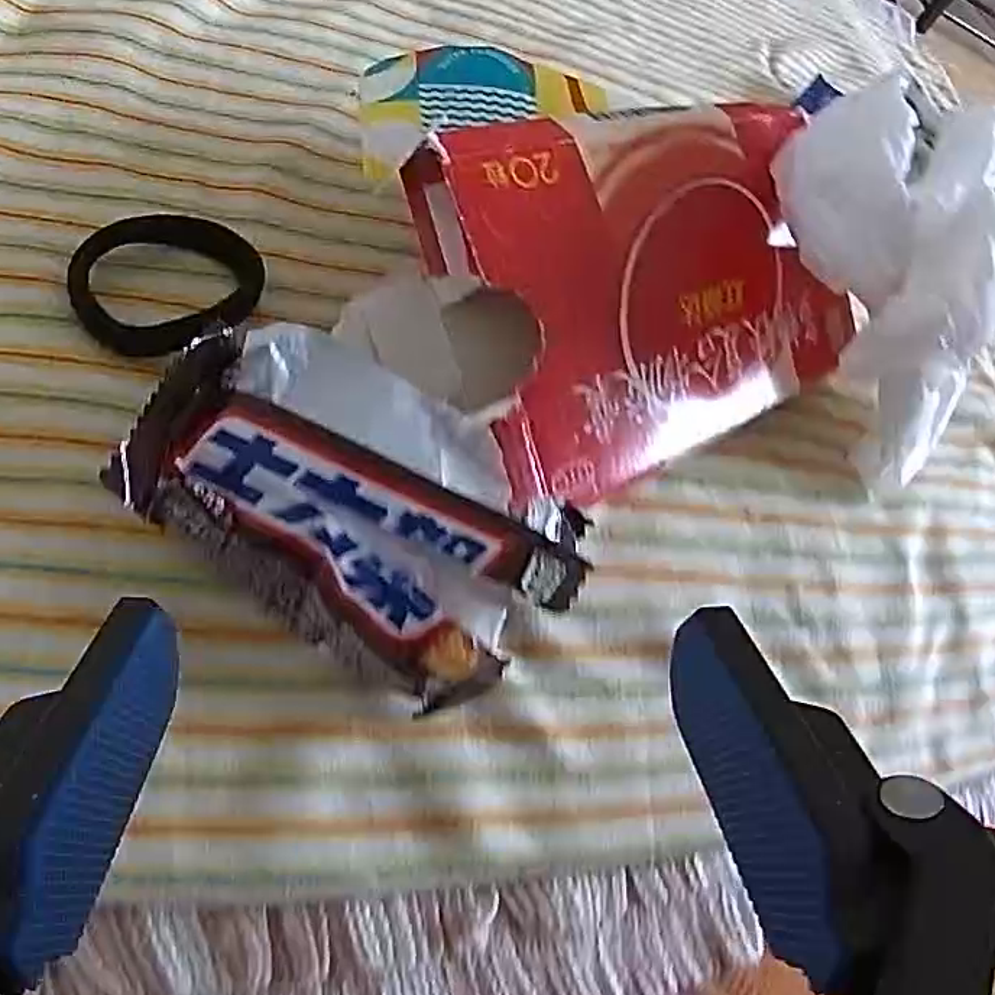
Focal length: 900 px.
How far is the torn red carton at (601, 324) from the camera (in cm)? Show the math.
Real size ~ 8.1 cm
Endpoints: (579, 119), (619, 488)
Size in pixels = sqrt((619 - 579)**2 + (488 - 119)**2) = 371 px
Distance from the camera = focal length * real size / size in pixels = 900 * 8.1 / 371 = 19.6 cm
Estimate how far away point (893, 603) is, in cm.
22.0
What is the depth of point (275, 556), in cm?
14.8
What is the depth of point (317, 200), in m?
0.22
